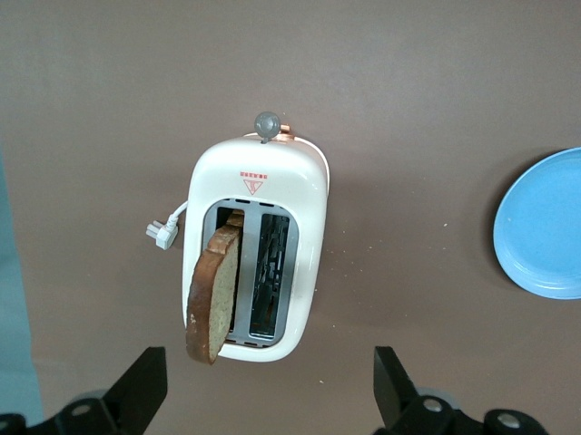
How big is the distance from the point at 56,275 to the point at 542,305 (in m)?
0.717

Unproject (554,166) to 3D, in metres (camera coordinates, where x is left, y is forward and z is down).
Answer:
(-0.325, 0.434, -0.069)

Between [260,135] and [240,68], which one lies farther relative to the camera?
[240,68]

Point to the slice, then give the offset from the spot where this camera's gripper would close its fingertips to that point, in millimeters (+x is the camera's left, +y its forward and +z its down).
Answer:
[215,294], offset (51, 114, -5)

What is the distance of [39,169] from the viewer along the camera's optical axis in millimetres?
492

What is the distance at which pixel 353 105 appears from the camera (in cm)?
44.0

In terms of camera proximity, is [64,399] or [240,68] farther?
[64,399]

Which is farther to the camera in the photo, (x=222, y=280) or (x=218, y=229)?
(x=218, y=229)

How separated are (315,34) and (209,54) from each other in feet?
0.438

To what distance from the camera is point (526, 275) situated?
0.471 m

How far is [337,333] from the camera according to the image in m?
0.527

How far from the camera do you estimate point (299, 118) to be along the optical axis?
0.449 m

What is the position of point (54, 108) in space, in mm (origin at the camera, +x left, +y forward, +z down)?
(320, 468, -152)

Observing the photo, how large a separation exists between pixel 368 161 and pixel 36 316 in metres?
0.568

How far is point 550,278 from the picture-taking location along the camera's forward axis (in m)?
0.472

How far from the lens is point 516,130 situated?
17.08 inches

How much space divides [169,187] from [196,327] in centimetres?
27.2

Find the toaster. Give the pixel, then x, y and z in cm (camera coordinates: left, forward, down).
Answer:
[259, 246], at (3.2, 33.1, 2.3)

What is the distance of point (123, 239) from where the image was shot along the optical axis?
20.13 inches
